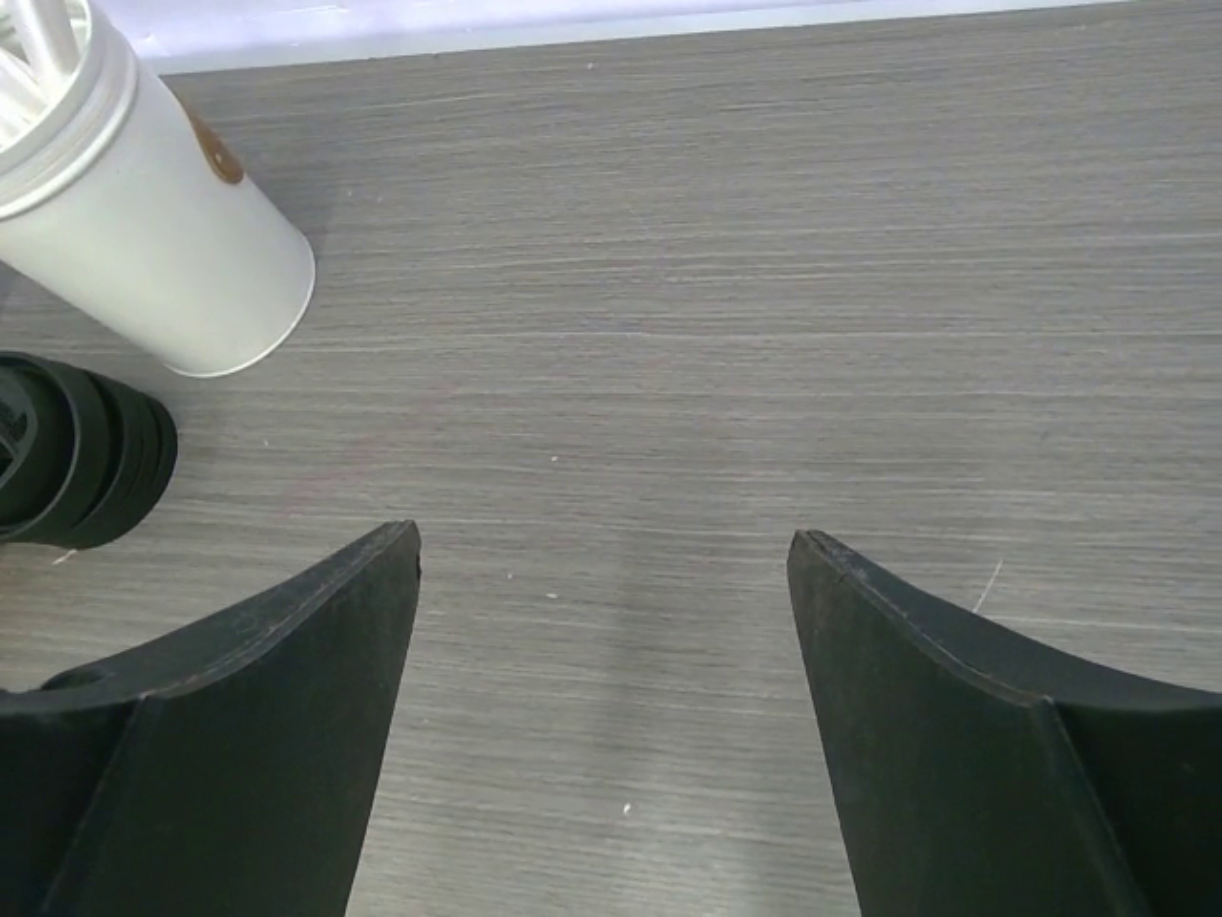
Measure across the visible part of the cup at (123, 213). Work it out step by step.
True size ≈ 14.9 cm
Opposite edges: (36, 120), (259, 359)
Apparent size = √((259 - 36)² + (359 - 120)²) = 327 px
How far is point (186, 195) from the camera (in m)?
0.325
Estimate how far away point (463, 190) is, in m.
0.419
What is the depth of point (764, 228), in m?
0.374
